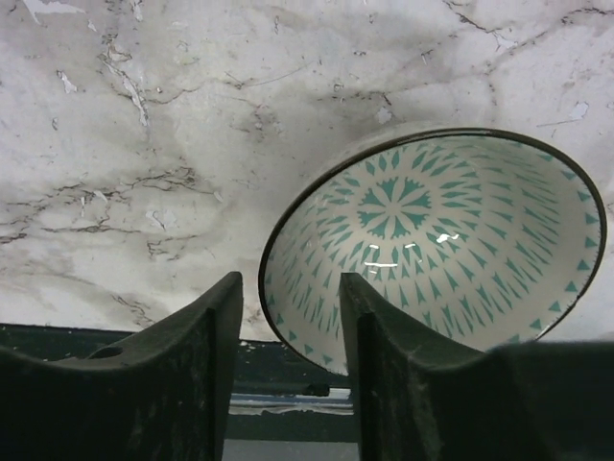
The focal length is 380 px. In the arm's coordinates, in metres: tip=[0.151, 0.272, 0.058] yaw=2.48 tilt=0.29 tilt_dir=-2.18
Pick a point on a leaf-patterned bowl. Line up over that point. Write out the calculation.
Leaf-patterned bowl: at (474, 226)
Spot straight below the gripper: (291, 278)
Error right in the picture ~ 0.080 m
Error up in the picture ~ 0.009 m
Picture right, in the arm's axes = (cos(yaw), sin(yaw)) = (cos(2.48), sin(2.48)) = (-0.789, 0.614)
Picture up, in the arm's axes = (-sin(yaw), cos(yaw)) = (-0.614, -0.789)
Move = error right * picture right + error up * picture up = 0.080 * (-0.789, 0.614) + 0.009 * (-0.614, -0.789) = (-0.069, 0.042) m
Goal = tip + move = (0.151, 0.272) + (-0.069, 0.042) = (0.082, 0.314) m
Distance to move = sqrt((-0.069)**2 + 0.042**2) = 0.081 m
Lined up before the move (within 0.02 m)? 0.081 >= 0.02, so no
